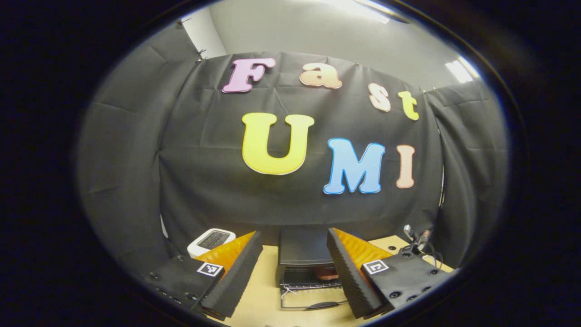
Pixel (335,122) sits 691 mm from the camera.
Pixel (205,116) sits 633 mm from the camera.
Pixel (221,242) sits 414 mm from the camera.
Pixel (215,143) sits 635 mm from the camera.
Pixel (334,159) sits 674 mm from the camera.
Pixel (225,92) sits 654 mm from the camera.
The distance between the lens and pixel (182,227) is 601 mm.
